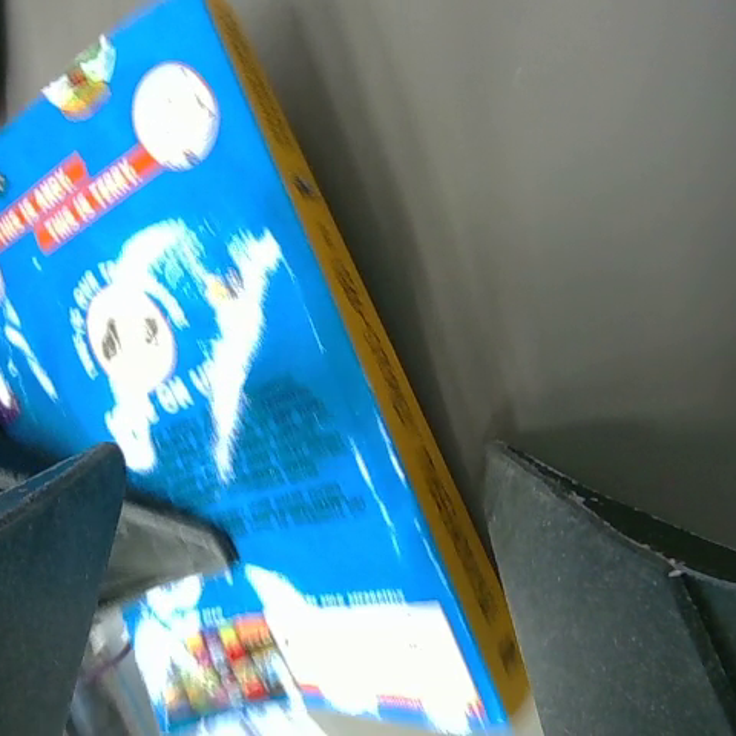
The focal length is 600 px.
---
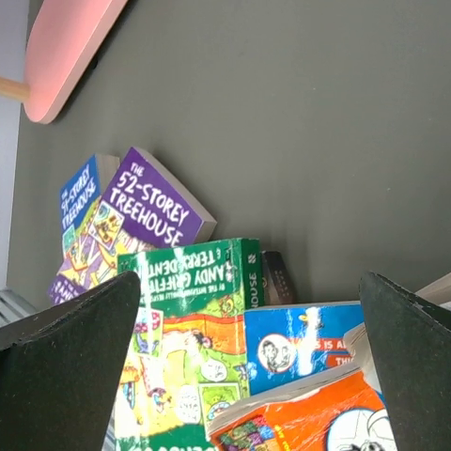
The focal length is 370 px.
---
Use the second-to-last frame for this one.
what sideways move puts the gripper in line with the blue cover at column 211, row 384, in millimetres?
Left by 25 mm
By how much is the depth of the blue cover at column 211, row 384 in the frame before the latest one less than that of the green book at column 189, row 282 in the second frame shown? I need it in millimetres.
113 mm
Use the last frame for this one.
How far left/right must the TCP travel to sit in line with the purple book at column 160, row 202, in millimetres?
Left by 87 mm
